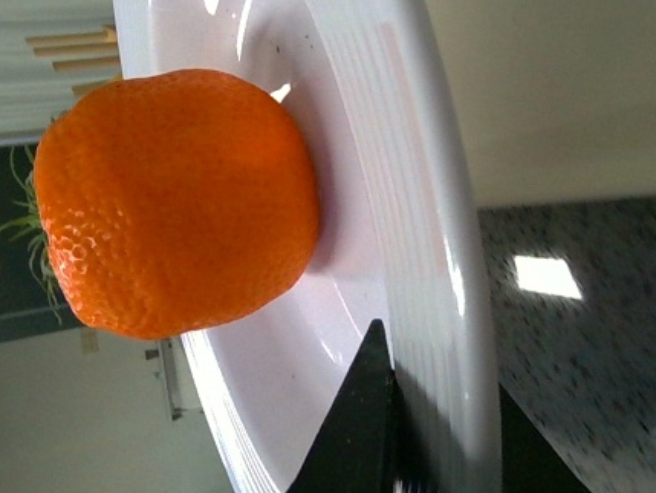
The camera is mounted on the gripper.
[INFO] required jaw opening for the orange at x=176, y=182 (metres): 0.064
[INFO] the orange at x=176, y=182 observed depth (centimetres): 13.3
